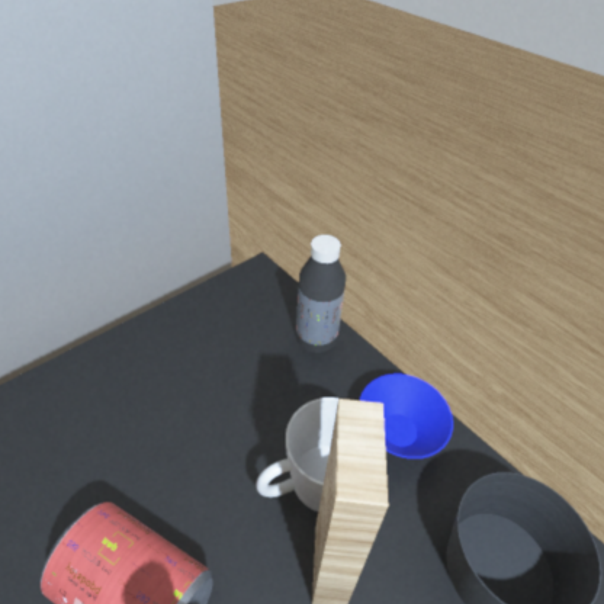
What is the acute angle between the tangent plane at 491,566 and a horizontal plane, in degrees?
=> 0
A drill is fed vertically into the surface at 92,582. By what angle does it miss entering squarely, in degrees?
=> 26
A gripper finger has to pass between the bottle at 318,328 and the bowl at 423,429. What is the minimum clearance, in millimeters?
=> 79
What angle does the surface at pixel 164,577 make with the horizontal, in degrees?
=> 19
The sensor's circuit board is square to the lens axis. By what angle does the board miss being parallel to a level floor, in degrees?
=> 43
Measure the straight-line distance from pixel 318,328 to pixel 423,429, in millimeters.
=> 154
